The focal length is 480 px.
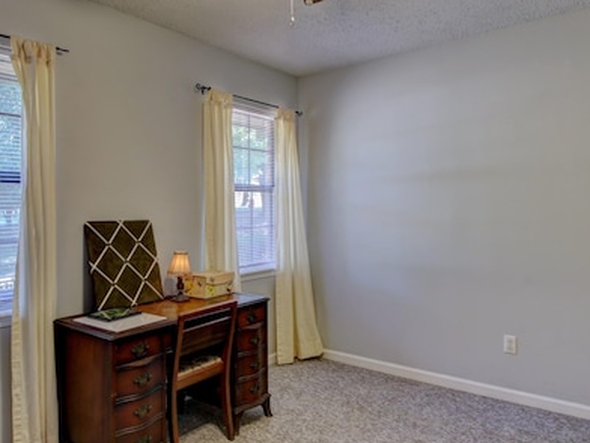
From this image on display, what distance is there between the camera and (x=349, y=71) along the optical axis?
4.02 metres

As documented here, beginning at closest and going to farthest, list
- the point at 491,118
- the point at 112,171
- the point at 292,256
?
the point at 112,171 < the point at 491,118 < the point at 292,256

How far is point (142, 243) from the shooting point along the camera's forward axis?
291cm

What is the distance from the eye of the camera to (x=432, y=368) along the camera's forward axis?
3650 mm

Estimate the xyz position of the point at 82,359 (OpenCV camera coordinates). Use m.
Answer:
(-1.04, 0.67, 2.28)

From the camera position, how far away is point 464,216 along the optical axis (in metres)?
3.50

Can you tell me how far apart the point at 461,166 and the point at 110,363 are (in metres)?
2.67

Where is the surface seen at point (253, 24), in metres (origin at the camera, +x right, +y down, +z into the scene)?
(-0.27, -1.28, 3.10)

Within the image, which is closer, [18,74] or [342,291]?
[18,74]

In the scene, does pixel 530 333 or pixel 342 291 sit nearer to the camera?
pixel 530 333

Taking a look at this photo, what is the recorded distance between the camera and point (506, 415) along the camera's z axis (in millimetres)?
3092

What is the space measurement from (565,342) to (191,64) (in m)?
3.09

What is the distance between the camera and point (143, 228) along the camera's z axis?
2.94 metres

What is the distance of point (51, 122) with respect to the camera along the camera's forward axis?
2.41m

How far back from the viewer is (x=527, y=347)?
3.26 meters

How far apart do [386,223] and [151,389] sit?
228 cm

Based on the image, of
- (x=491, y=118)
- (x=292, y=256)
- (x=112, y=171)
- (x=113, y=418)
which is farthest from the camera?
(x=292, y=256)

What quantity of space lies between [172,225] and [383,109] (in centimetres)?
192

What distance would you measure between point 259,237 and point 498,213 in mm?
1835

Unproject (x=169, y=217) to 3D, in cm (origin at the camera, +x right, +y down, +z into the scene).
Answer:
(-85, -3, 317)

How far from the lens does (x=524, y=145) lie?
10.7ft

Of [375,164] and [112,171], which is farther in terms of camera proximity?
[375,164]

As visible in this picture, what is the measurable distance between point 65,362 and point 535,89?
327 centimetres
